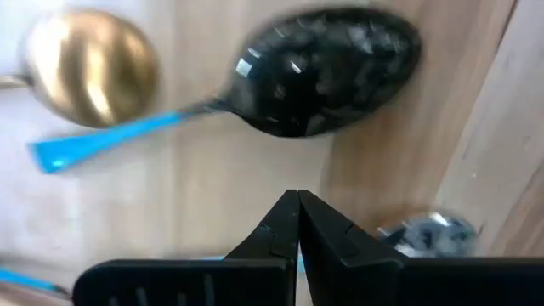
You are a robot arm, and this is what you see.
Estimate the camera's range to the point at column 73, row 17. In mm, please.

126 mm

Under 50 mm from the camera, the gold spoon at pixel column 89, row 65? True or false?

false

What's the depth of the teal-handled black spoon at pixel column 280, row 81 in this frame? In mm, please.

97 mm

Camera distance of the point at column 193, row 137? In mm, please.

129 mm

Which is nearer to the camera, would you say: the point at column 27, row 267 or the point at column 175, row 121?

the point at column 175, row 121

